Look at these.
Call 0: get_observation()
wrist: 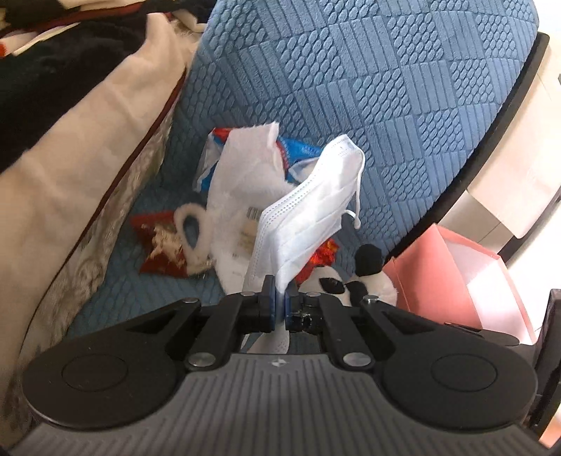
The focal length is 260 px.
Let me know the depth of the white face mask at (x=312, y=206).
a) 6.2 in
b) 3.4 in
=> a) 6.2 in
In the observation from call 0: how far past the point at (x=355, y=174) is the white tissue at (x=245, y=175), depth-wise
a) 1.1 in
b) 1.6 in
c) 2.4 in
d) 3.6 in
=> d) 3.6 in
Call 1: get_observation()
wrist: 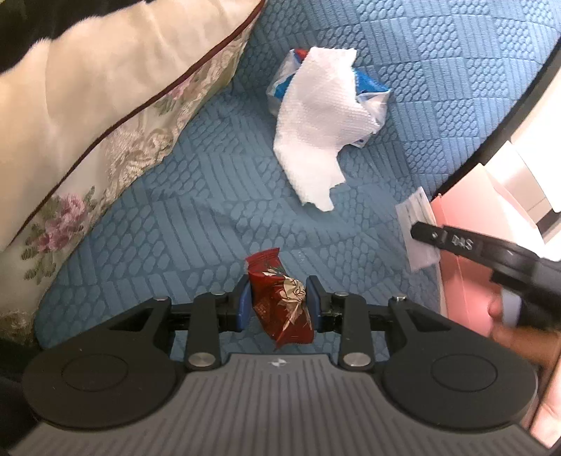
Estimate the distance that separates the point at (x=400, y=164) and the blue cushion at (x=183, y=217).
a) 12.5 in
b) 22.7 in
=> a) 12.5 in
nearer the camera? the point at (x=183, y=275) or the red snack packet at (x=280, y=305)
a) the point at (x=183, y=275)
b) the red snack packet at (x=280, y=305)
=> b) the red snack packet at (x=280, y=305)
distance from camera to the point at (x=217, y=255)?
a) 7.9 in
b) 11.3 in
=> a) 7.9 in
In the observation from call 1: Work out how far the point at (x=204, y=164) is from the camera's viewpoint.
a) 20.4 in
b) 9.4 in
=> b) 9.4 in
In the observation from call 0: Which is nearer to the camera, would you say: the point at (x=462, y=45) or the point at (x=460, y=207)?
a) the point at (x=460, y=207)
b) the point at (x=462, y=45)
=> b) the point at (x=462, y=45)
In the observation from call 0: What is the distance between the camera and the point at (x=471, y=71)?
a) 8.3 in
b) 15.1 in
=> a) 8.3 in
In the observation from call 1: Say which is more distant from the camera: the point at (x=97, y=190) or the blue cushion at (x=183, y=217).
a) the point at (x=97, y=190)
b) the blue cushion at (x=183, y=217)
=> b) the blue cushion at (x=183, y=217)
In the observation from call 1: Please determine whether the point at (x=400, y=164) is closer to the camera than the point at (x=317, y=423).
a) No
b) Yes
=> a) No
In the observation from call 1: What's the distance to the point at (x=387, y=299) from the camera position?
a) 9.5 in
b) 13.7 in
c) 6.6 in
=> a) 9.5 in
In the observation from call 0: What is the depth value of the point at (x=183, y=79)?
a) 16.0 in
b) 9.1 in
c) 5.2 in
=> b) 9.1 in
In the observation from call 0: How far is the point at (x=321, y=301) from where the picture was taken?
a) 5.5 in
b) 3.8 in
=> b) 3.8 in
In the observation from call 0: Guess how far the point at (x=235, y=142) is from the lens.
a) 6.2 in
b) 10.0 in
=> b) 10.0 in
